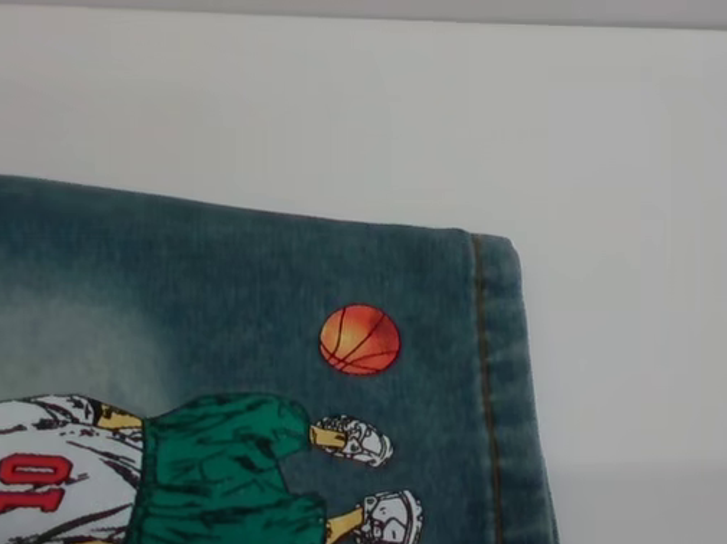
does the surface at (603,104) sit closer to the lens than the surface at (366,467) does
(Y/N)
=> N
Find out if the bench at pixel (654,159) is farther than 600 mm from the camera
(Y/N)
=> N
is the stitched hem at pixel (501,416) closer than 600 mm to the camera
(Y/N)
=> Y
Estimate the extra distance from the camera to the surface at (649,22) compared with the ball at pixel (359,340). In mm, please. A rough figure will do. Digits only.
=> 116
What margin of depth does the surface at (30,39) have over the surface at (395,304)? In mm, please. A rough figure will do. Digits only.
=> 85
